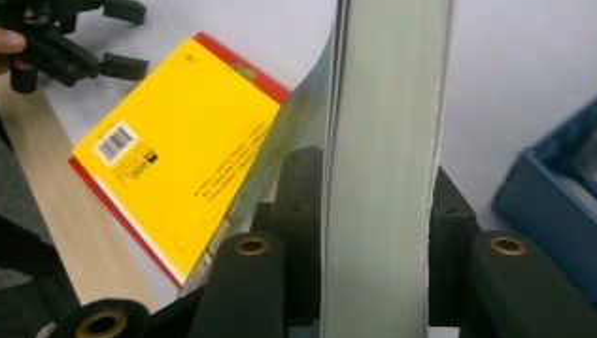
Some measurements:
Prompt: Give me the range from the camera to pixel (252, 76).
Response: Roughly 0.366 m from the viewpoint.

Prompt: which one is more distant pixel (214, 153) or pixel (467, 291)
Response: Pixel (214, 153) is farther.

Prompt: What is the distance between the camera and pixel (229, 278)?
Response: I'd estimate 0.064 m.

Prompt: Length of the straight line joining pixel (135, 297) and pixel (467, 291)?
Response: They're about 0.329 m apart.

Prompt: Depth to pixel (363, 97), please.
Response: That's 0.068 m.

Prompt: Find the depth of pixel (571, 108).
Response: Somewhere near 0.298 m.

Prompt: Estimate, in the real 3D scene, the distance from pixel (229, 278) to pixel (363, 97).
Response: Roughly 0.036 m in a straight line.

